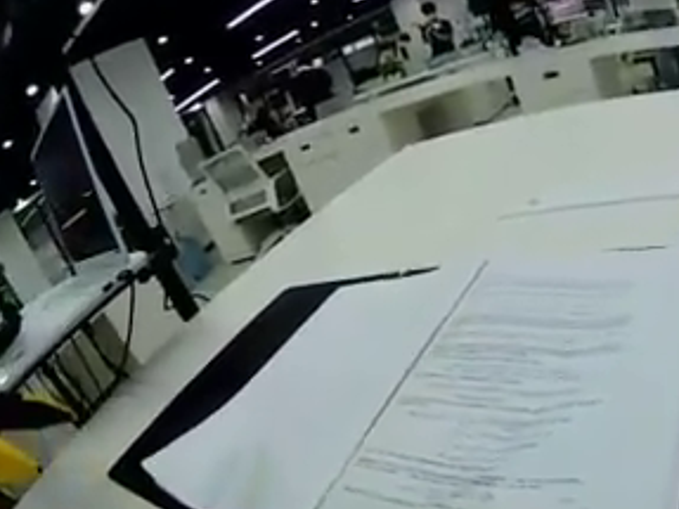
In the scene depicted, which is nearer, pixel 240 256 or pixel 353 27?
pixel 240 256

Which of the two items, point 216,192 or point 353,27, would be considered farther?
point 353,27

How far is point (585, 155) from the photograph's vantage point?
2.074ft

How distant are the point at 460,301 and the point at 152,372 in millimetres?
425

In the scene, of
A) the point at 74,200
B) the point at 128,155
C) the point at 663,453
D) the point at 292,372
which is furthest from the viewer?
the point at 128,155

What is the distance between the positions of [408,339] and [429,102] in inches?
123.90

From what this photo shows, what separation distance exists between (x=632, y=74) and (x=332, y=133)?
293.3 cm

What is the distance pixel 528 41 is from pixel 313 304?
3184mm

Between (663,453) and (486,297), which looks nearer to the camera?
(663,453)

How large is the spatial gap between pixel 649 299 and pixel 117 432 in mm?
535

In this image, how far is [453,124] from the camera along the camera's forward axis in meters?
3.530

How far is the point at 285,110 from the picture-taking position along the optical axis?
5.178 m

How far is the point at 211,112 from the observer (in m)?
5.570

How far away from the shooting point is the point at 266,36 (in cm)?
571.7

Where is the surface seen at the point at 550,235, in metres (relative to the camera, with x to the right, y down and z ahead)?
(0.198, -0.023, 0.448)

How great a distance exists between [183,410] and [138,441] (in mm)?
60

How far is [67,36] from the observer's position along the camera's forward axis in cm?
381.7

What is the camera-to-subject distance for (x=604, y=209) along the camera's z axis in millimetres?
453

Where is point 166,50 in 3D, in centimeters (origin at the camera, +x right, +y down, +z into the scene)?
(-204.0, -240.9, 525.5)

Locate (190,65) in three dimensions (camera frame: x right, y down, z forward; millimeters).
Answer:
(-1781, -2256, 5423)

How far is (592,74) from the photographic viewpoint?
1.983 metres

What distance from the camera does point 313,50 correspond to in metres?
5.639

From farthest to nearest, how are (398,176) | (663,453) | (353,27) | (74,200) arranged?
(353,27), (398,176), (74,200), (663,453)
